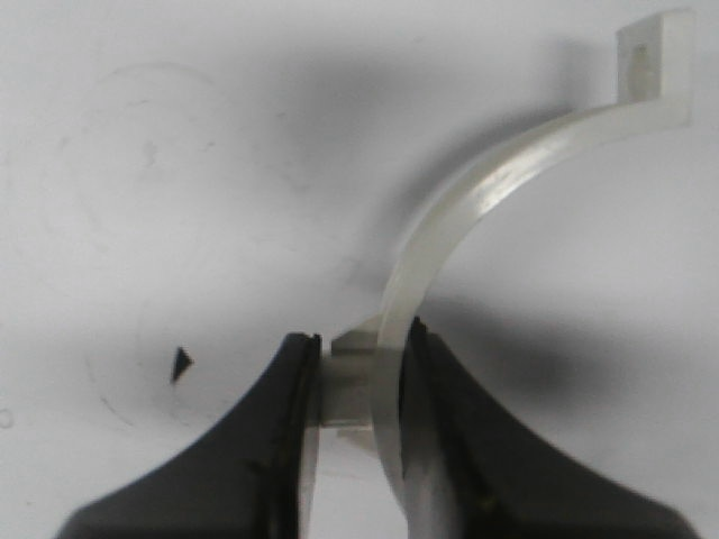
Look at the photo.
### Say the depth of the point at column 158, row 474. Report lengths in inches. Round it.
Depth: 3 in.

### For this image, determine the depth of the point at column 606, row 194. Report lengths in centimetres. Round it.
About 14 cm.

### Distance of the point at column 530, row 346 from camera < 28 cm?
yep

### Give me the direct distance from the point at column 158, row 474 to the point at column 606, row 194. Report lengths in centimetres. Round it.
12 cm or so.

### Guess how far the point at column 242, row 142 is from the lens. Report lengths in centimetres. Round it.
Around 14 cm.

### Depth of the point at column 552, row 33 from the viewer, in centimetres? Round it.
Approximately 14 cm.

